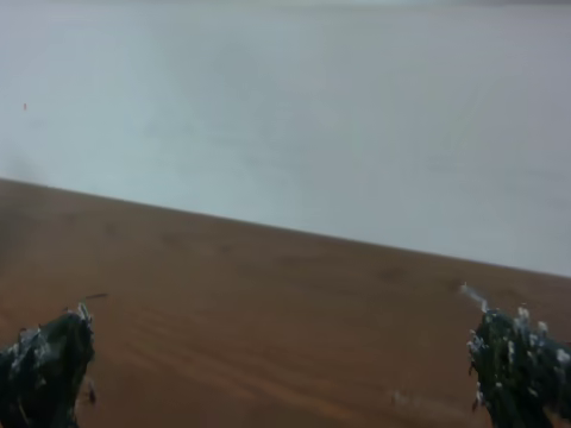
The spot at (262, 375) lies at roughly 0.37 m from the camera.
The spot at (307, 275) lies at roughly 0.54 m from the camera.
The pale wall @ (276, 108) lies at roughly 0.60 m from the camera.
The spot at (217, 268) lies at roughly 0.54 m from the camera.
